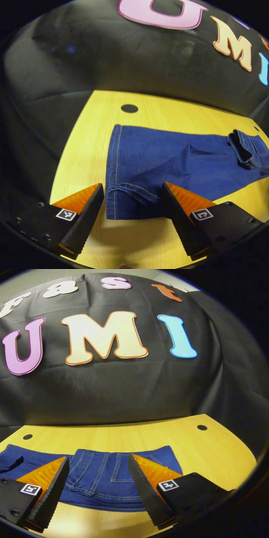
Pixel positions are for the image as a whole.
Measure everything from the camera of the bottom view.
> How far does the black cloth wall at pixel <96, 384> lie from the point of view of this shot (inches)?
About 19.8 in from the camera.
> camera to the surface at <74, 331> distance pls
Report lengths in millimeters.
Looks like 405 mm.
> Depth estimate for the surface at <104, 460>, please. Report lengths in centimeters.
It's roughly 33.1 cm from the lens.
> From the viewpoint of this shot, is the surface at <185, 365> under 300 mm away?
No.
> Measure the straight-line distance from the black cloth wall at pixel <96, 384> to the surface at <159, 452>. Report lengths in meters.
0.402 m
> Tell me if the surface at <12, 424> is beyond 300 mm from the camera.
Yes.
